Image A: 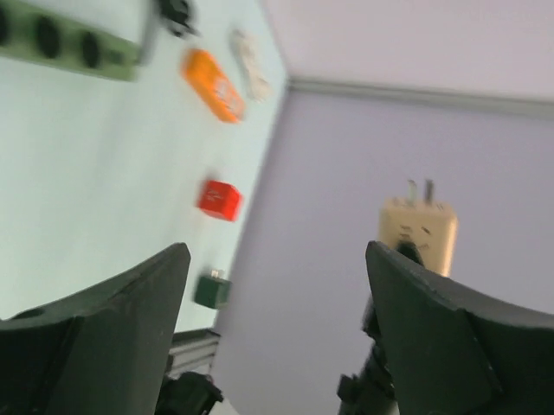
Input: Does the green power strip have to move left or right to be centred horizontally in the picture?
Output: right
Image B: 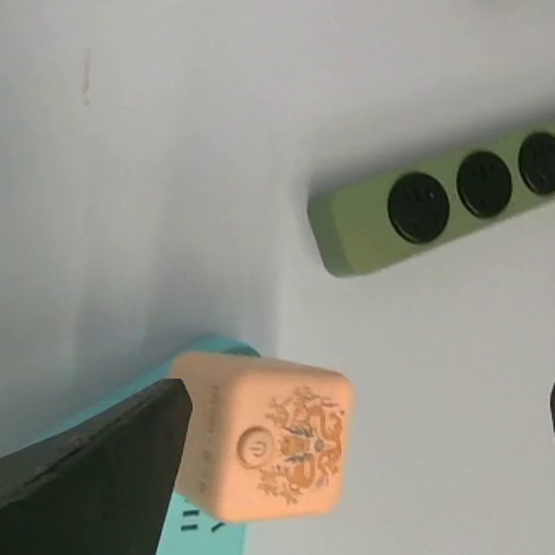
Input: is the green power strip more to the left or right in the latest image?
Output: right
